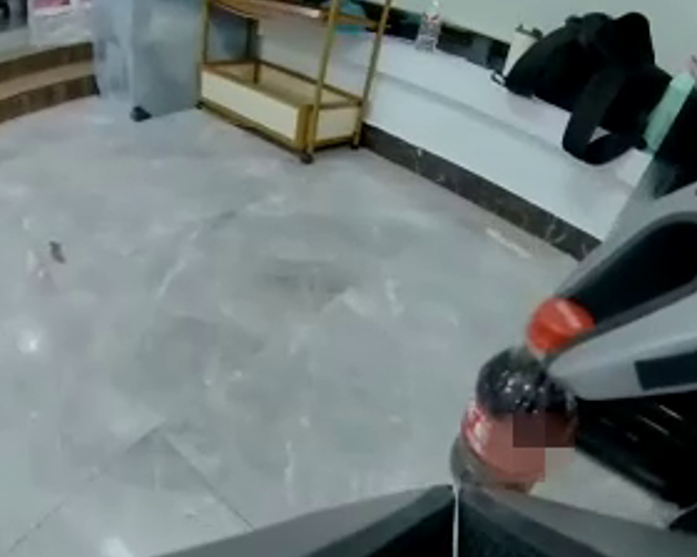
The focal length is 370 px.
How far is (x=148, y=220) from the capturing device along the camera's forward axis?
971mm

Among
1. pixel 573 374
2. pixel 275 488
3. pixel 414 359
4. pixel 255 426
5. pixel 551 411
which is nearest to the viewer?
pixel 573 374

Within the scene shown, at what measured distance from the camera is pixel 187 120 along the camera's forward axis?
1.54 m

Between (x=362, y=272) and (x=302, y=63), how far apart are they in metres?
1.13

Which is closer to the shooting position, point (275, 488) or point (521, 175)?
point (275, 488)

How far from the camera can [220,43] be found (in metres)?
1.54

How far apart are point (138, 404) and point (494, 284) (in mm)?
807

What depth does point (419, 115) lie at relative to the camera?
4.119ft

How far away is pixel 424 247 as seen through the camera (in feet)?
3.28

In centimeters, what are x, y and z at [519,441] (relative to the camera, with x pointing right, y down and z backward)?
(8.0, 8.1, -16.0)

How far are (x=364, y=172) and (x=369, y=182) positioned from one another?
0.07 meters

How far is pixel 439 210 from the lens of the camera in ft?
3.85

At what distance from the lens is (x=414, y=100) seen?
124.4 cm

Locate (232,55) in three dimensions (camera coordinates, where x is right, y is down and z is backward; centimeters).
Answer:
(-55.8, -99.3, -162.1)

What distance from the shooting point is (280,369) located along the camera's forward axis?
2.177 feet

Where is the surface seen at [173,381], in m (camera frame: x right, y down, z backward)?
(-0.299, 0.167, -0.624)

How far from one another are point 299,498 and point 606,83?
1148mm

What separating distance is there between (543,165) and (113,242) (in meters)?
1.18

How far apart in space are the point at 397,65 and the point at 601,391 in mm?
1368

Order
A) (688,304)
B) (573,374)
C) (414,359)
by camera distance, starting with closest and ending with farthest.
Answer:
(688,304) < (573,374) < (414,359)

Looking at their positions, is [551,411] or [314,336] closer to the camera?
[551,411]

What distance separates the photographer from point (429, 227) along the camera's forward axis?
108.5cm

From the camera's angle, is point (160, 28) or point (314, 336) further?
point (160, 28)
